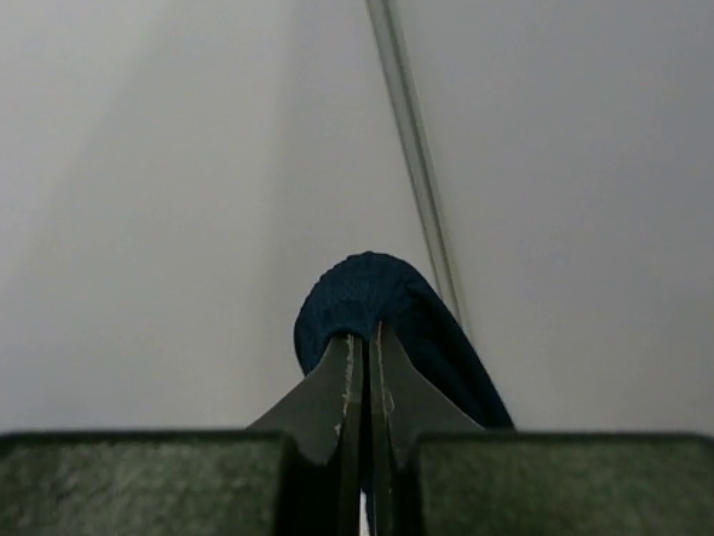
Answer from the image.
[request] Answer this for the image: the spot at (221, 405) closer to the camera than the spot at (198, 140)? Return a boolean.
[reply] False
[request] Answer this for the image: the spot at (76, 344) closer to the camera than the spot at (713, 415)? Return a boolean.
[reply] False
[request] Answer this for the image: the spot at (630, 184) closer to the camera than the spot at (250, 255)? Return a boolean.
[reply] True
